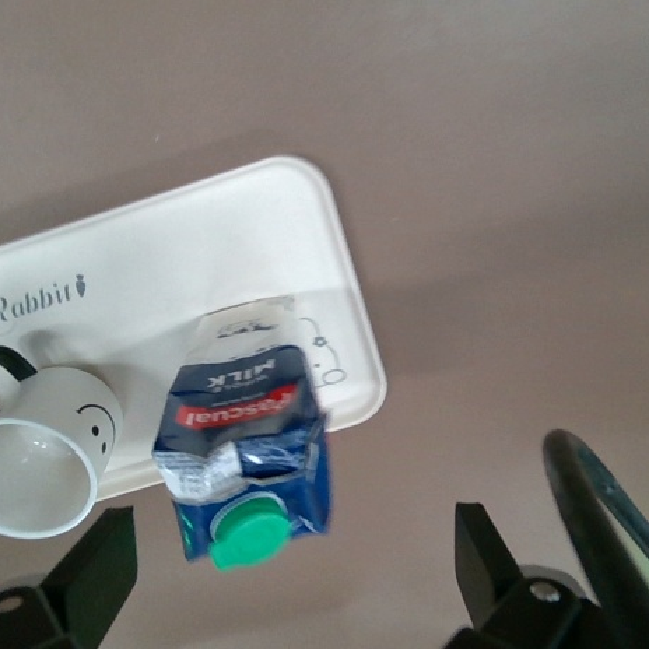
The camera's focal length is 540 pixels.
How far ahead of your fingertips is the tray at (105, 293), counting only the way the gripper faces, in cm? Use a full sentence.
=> The gripper's remaining advance to be level with the tray at (105, 293) is 24.1cm.
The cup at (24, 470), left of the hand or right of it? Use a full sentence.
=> To center on the cup at (24, 470), the arm must translate left.
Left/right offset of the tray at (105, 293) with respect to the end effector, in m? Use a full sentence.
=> The TCP must translate sideways to align with the tray at (105, 293), by 0.152m left.
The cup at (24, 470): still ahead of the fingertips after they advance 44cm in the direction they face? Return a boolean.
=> False
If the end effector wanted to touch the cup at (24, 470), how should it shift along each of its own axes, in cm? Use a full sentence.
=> Measured from the fingertips in gripper coordinates, the cup at (24, 470) lies 21.6cm left, 8.4cm down and 23.2cm forward.
